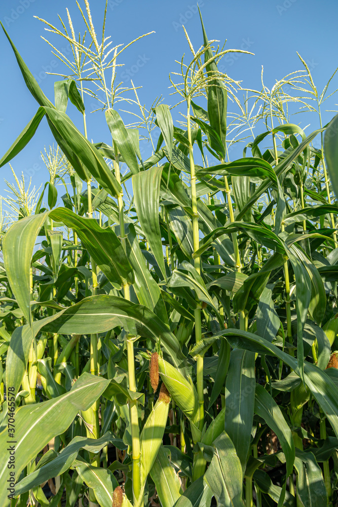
Operator: What's the distance to the green stem at pixel (197, 268) from the camera position? (Unit: cm) Format: JSON
Robot: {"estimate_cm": 102.2}
Operator: What's the distance to the green leaf at pixel (114, 317) from the camera position? (Unit: cm) Format: JSON
Robot: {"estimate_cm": 85.4}
Operator: What's the distance to the corn husk at pixel (153, 433) from the camera position? (Unit: cm) Format: JSON
Robot: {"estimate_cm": 86.6}
